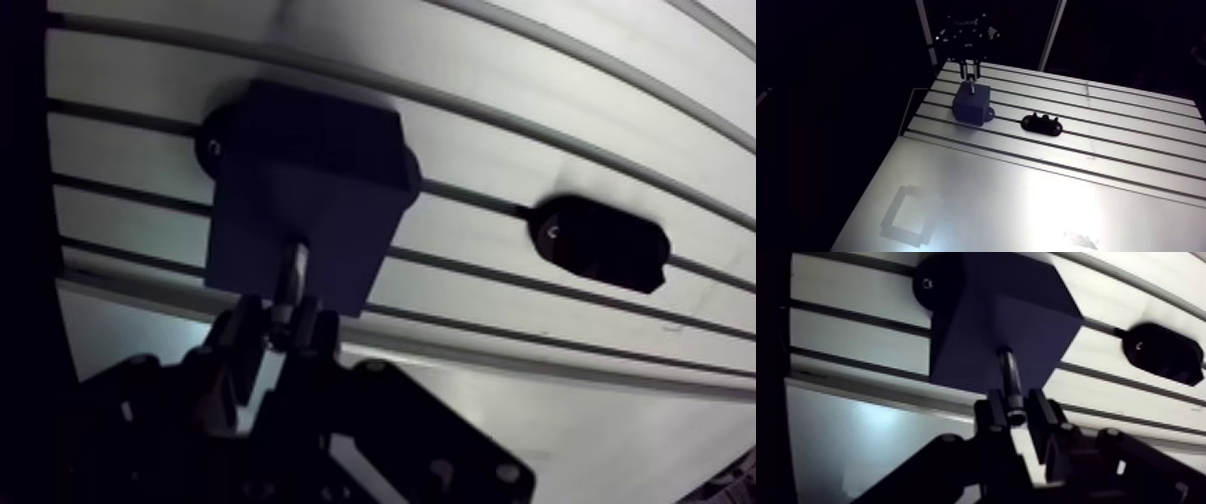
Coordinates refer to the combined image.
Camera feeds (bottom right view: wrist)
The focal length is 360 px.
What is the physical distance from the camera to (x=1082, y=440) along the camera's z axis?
13.0cm

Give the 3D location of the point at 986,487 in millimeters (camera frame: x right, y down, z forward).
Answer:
(2, 33, 103)

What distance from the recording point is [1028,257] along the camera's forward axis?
0.796ft

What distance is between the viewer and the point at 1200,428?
1.384 feet

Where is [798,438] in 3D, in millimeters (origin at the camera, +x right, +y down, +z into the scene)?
(-198, 68, 348)

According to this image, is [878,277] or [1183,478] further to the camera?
[878,277]

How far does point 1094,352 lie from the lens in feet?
1.025

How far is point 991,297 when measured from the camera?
0.613 feet

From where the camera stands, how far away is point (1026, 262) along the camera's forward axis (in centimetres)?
23.4

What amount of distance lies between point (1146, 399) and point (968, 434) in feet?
0.663

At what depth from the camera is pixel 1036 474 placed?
432 millimetres

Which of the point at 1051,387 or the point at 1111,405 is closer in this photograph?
the point at 1051,387

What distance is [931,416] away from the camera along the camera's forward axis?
1.109ft

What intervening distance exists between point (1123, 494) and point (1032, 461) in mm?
331

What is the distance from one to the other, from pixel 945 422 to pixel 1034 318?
17.9cm

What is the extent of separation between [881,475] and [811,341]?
0.653 ft

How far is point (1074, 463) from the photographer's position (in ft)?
0.361

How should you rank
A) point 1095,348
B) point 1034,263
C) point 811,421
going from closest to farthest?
1. point 1034,263
2. point 1095,348
3. point 811,421

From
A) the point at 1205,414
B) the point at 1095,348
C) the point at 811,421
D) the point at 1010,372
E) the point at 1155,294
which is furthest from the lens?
the point at 1205,414

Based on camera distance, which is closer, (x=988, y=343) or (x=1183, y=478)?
(x=1183, y=478)

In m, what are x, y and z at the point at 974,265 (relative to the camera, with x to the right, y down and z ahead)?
(-0.004, -0.066, 0.202)

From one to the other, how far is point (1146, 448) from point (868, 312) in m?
0.222

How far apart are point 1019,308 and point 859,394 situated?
187mm
